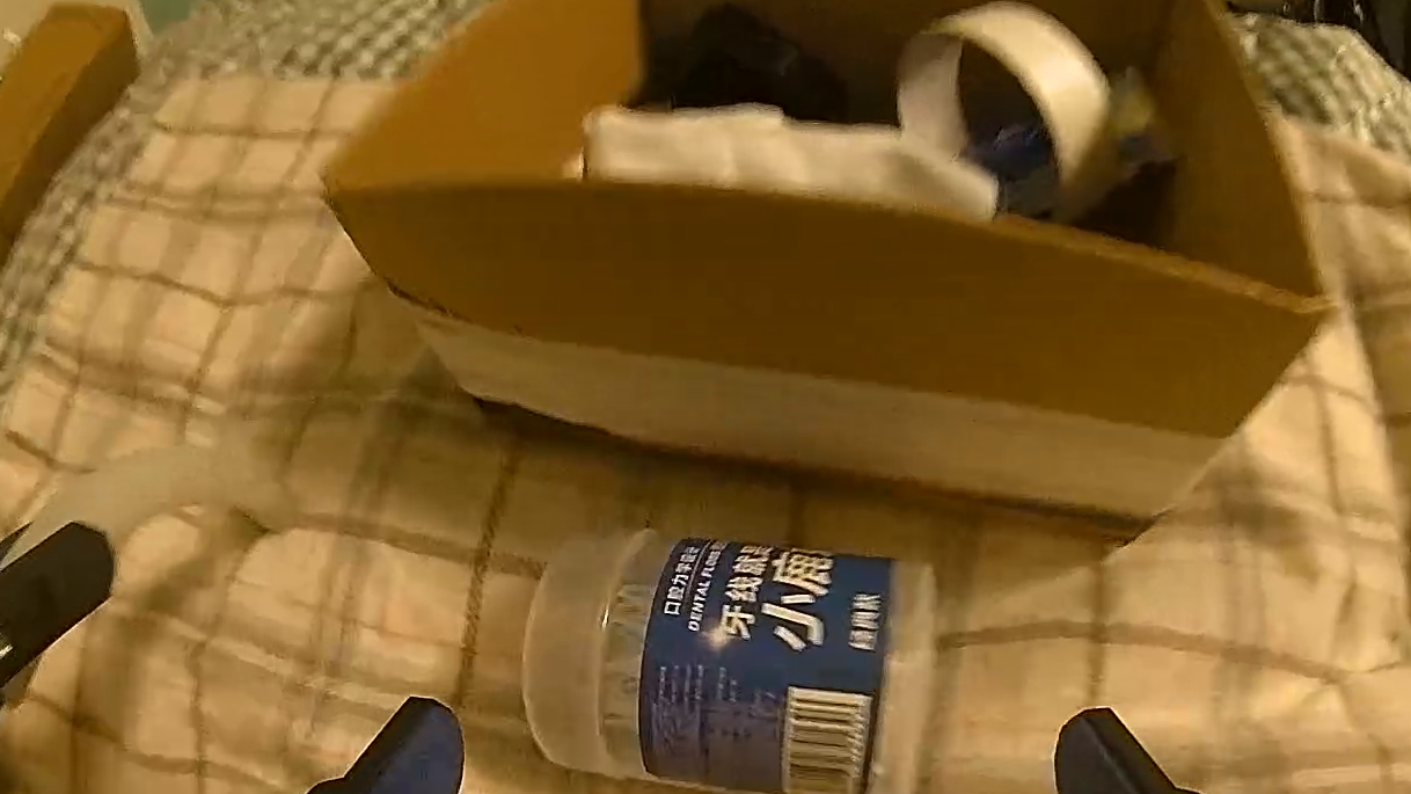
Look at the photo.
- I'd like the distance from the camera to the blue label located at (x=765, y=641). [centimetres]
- 14.0 centimetres.
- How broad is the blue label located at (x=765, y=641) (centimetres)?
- Around 4.8 centimetres, I'd say.
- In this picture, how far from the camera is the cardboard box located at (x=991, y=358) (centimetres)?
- 12.8 centimetres or so.
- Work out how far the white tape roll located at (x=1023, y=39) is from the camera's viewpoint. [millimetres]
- Maybe 170 millimetres.
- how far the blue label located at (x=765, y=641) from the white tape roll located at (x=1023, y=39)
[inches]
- I get 7.2 inches.
